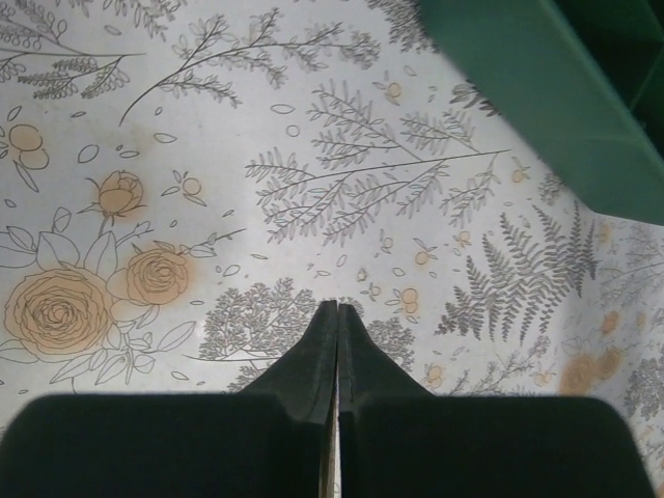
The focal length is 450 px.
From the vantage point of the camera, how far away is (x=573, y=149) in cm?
25.4

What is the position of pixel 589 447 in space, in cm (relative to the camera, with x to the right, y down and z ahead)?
(1.8, 1.4, 3.1)

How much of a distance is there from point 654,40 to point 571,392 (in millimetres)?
264

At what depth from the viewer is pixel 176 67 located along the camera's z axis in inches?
7.58

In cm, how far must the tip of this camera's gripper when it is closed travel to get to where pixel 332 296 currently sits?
9.6

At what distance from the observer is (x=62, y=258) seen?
18.8cm

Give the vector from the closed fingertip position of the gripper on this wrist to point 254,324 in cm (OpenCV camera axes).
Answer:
(-4.2, 1.8, 8.0)

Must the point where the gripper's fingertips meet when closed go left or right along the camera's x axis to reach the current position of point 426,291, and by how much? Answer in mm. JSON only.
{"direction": "right", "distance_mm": 56}

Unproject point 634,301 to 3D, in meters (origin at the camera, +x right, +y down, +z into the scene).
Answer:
(0.261, 0.045, 0.373)

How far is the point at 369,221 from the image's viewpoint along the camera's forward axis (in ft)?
0.81

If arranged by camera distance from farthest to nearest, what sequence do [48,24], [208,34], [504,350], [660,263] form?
[660,263], [504,350], [208,34], [48,24]

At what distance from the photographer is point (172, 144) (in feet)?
0.65

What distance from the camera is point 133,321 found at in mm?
204

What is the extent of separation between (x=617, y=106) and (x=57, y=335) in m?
0.27

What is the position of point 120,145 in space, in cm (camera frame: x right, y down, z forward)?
(-8.8, -4.3, 18.9)

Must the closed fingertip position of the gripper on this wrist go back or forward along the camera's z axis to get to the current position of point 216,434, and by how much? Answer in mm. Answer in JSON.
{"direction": "back", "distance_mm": 117}

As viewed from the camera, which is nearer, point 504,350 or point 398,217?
point 398,217

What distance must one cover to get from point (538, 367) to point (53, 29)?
355 mm

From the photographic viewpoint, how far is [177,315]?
21.2 centimetres

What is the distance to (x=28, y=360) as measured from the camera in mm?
189

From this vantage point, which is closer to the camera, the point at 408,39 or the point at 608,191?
the point at 408,39

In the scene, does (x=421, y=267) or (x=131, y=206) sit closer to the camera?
(x=131, y=206)

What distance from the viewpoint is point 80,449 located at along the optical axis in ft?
0.10

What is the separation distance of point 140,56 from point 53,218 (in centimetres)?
7.5

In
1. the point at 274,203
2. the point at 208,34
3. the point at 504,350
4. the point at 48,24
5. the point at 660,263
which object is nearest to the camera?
the point at 48,24

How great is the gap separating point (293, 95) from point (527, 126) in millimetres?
142

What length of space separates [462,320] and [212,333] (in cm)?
16.0
